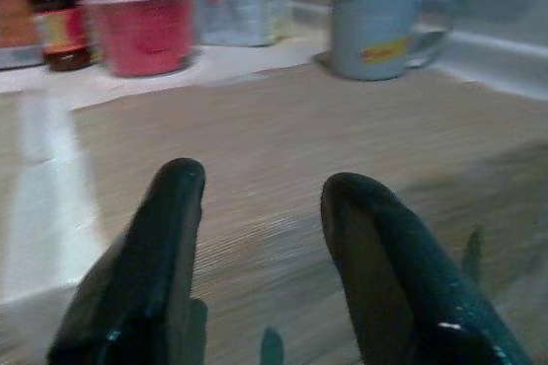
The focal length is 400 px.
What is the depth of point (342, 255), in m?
0.09
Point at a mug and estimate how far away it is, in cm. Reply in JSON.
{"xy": [379, 31], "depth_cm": 35.6}
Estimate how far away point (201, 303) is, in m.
0.20
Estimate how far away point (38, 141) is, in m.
0.31
